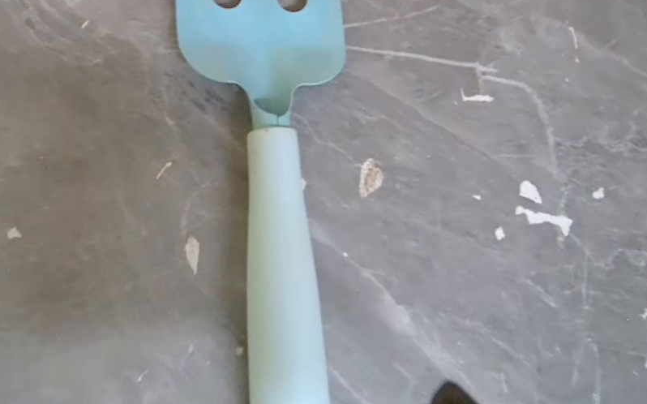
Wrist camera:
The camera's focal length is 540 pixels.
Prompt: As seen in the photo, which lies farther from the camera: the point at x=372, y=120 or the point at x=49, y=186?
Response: The point at x=372, y=120.

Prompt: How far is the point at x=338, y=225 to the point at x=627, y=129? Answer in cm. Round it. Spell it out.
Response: Thirteen centimetres.

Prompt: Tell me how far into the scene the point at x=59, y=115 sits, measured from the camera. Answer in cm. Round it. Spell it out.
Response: Seventeen centimetres.

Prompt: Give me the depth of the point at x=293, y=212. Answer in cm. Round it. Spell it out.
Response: Eighteen centimetres.

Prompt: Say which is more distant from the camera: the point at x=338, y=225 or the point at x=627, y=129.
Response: The point at x=627, y=129.

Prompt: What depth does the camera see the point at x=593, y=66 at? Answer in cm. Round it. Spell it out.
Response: Twenty-six centimetres.

